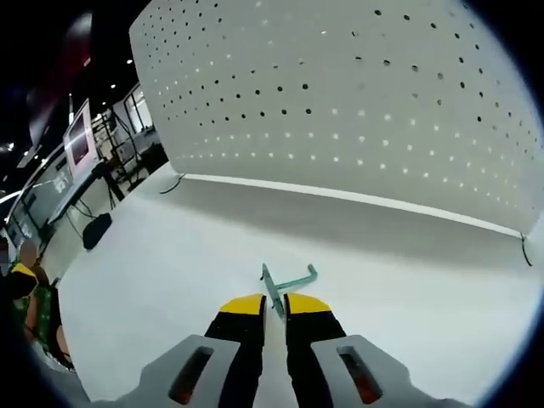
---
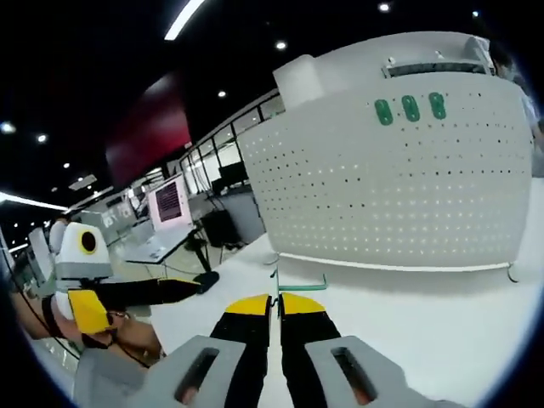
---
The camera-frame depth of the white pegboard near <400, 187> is 26.0 cm.
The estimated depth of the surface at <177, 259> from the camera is 274.6 cm.
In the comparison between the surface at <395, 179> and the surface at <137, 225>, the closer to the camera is the surface at <395, 179>.
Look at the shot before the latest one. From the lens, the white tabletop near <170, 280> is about 15.4 cm away.
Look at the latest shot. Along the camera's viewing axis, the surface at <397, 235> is 29.2 cm out.
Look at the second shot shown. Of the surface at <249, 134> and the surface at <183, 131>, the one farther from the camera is the surface at <183, 131>.
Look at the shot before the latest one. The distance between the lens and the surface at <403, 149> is 13.2 cm.
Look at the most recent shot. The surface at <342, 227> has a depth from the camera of 37.1 cm.
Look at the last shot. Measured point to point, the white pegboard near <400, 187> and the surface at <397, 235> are 9.9 cm apart.
